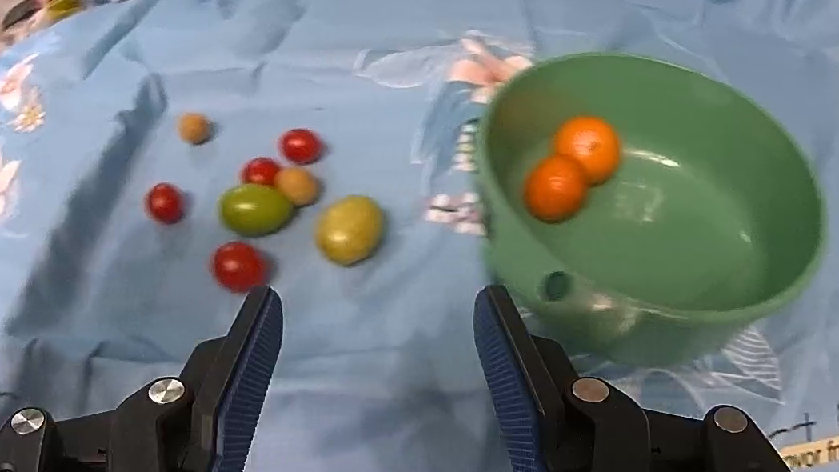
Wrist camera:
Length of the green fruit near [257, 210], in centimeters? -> 4.9 cm, roughly.
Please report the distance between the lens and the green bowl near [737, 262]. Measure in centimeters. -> Around 24.4 cm.
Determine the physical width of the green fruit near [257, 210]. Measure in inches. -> It's about 1.3 in across.
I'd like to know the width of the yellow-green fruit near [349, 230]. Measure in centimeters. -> I'd put it at 4.2 cm.
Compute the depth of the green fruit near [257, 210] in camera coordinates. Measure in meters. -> Its depth is about 0.295 m.
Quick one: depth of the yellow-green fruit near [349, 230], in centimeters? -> Its depth is about 27.3 cm.
